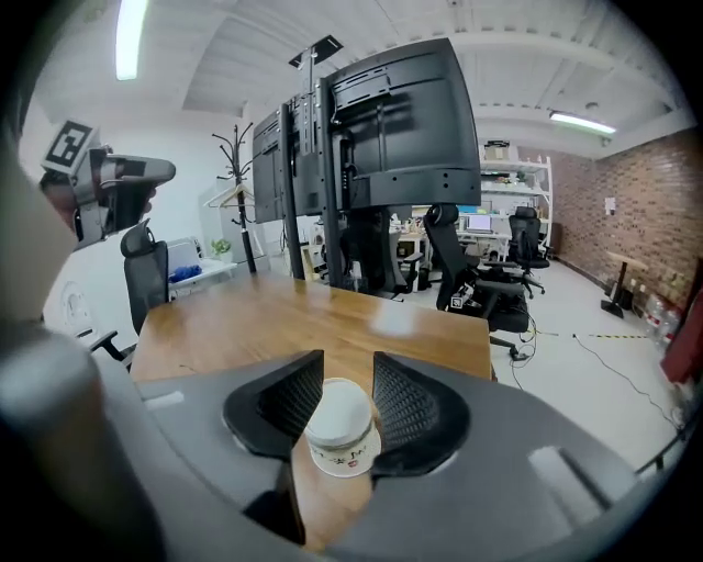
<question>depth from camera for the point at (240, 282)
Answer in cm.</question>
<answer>69.4</answer>
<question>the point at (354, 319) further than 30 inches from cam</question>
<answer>no</answer>
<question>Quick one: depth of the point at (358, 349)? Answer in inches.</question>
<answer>10.7</answer>
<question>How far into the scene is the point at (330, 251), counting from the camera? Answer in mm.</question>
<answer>550</answer>
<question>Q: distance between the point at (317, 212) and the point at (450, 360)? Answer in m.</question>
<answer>0.639</answer>
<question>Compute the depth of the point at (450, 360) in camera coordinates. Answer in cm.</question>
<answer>22.0</answer>
